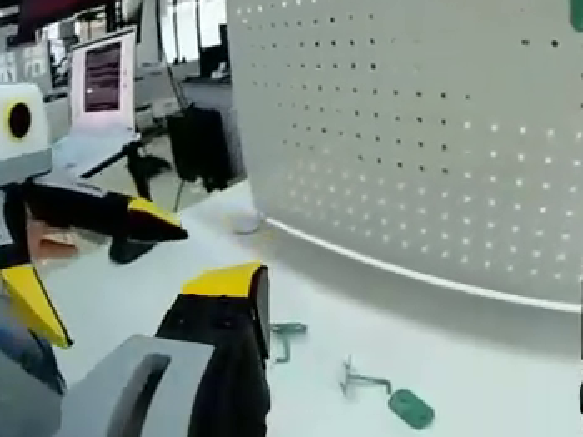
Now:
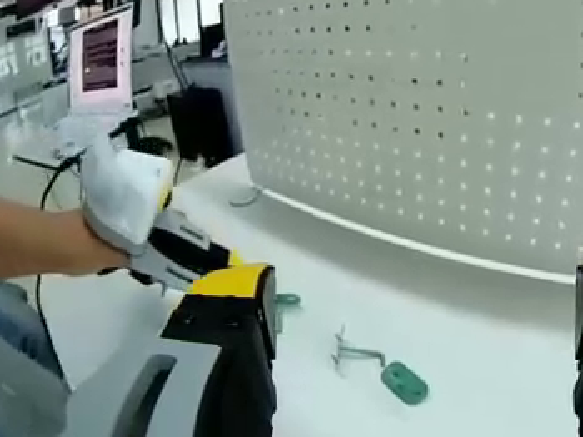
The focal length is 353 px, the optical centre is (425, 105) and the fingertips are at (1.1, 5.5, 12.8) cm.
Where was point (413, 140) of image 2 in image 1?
[418, 176]
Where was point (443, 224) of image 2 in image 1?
[447, 256]
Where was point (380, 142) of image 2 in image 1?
[385, 177]
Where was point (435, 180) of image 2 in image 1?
[439, 214]
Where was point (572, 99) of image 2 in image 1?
[572, 138]
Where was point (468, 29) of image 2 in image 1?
[472, 70]
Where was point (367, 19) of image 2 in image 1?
[372, 57]
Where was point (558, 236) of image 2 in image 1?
[558, 267]
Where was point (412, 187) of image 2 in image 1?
[416, 221]
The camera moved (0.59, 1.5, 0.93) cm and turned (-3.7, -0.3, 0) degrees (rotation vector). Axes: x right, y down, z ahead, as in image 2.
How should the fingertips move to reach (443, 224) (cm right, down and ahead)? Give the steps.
Same point in image 1: (447, 256)
Lens distortion: small
With the camera's turn undone = (447, 256) rotated by (3.7, 0.3, 0) degrees = (448, 230)
Parallax in y = 230 - 224 = 6 px, too small to triangulate
Depth ≈ 37.3 cm
Right of the camera ≈ 2.1 cm
Down from the camera ≈ 13.0 cm
Offset = (right, down, depth) - fingertips = (2.1, 13.0, 37.3) - (1.1, 5.5, 12.8) = (1.0, 7.5, 24.5) cm
Between the fingers? no
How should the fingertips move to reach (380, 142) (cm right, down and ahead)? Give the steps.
Same point in image 1: (385, 177)
Lens distortion: too large to triangulate
Depth ≈ 37.8 cm
Right of the camera = (x - centre x) · depth / focal length = (380 - 425) · 37.8 / 353 = -4.8 cm
Down from the camera = (y - centre y) · depth / focal length = (142 - 105) · 37.8 / 353 = 4.0 cm
Offset = (right, down, depth) - fingertips = (-4.8, 4.0, 37.8) - (1.1, 5.5, 12.8) = (-5.9, -1.5, 25.0) cm
Between the fingers? no
